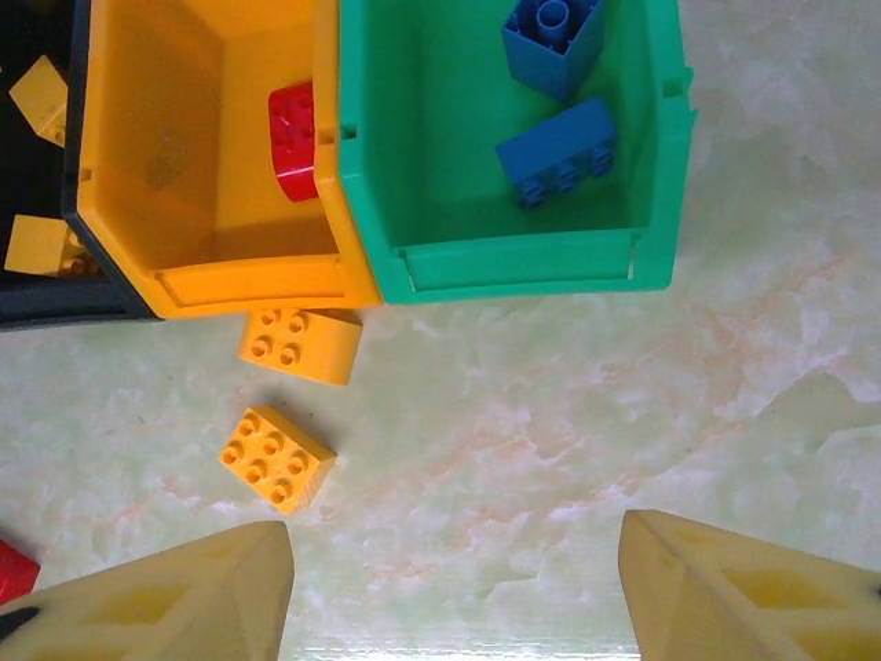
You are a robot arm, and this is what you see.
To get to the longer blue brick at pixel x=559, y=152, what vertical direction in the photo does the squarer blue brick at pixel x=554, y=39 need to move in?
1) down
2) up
1) down
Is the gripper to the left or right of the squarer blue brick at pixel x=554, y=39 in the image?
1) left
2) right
1) left
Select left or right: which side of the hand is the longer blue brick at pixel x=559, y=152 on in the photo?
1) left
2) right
2) right
